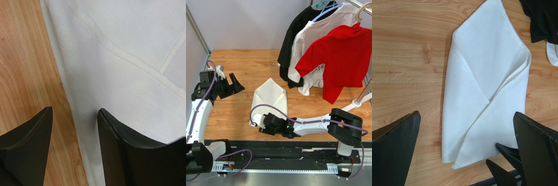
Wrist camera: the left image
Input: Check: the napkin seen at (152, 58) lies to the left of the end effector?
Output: No.
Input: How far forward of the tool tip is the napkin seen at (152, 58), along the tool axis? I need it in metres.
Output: 0.069 metres.
